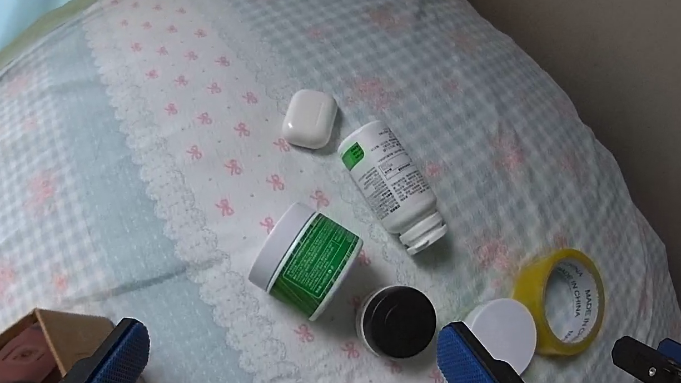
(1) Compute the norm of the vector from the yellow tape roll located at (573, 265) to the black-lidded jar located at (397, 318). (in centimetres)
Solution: Close to 19.4 cm.
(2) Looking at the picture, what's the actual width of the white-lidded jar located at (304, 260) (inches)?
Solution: Close to 2.1 in.
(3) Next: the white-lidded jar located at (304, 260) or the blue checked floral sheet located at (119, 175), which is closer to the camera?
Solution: The white-lidded jar is closer to the camera.
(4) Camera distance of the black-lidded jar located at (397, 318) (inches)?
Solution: Around 8.6 in.
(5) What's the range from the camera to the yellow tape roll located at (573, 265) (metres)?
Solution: Depth: 0.241 m.
